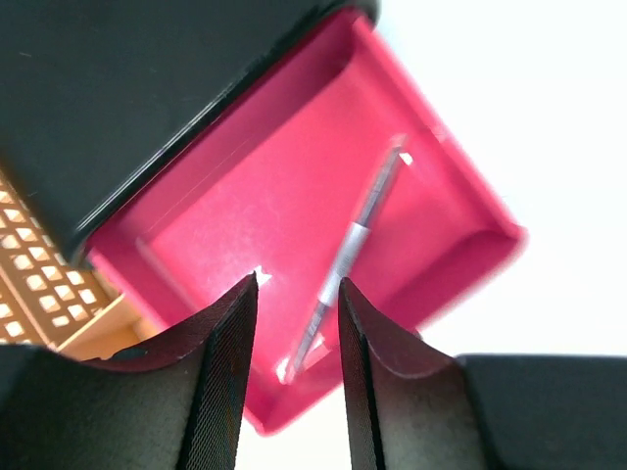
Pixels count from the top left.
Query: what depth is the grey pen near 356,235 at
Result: The camera is 20.9 cm from the grey pen near 356,235.
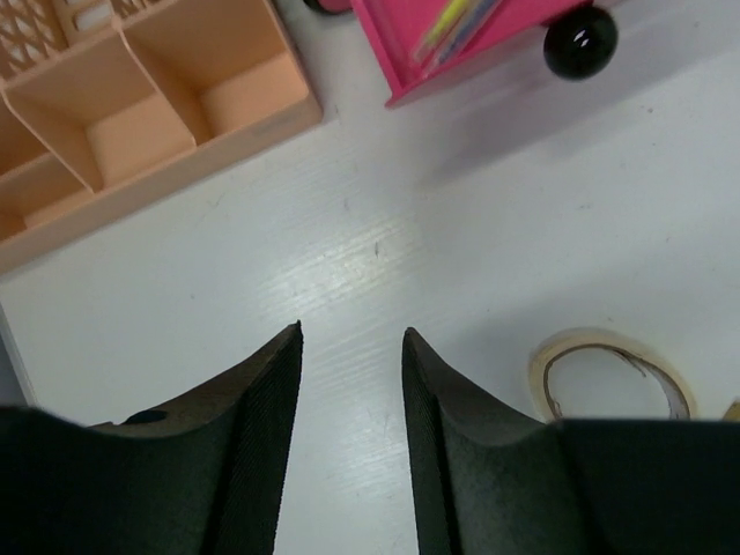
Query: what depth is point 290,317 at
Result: The camera is 32.8 cm from point 290,317.
